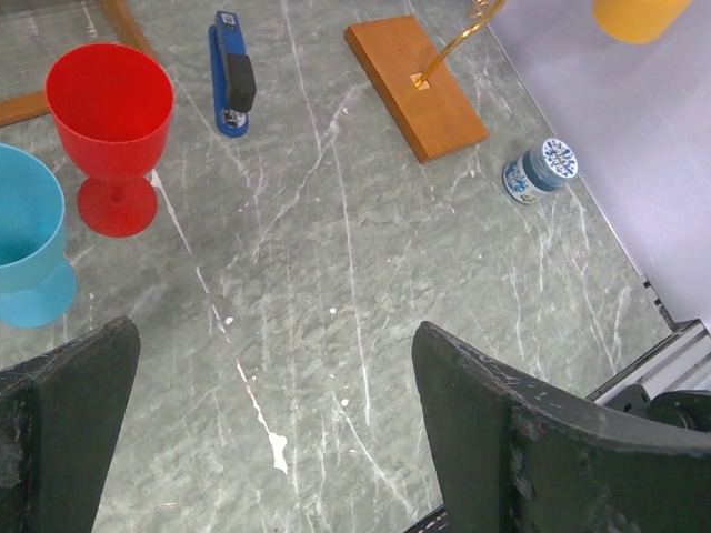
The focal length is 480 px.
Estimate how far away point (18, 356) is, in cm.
40.1
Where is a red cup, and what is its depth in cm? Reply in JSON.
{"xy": [109, 88], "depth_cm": 36.5}
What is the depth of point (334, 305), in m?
0.515
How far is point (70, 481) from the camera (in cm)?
10.5
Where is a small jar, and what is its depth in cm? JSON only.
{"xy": [541, 171], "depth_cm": 61.1}
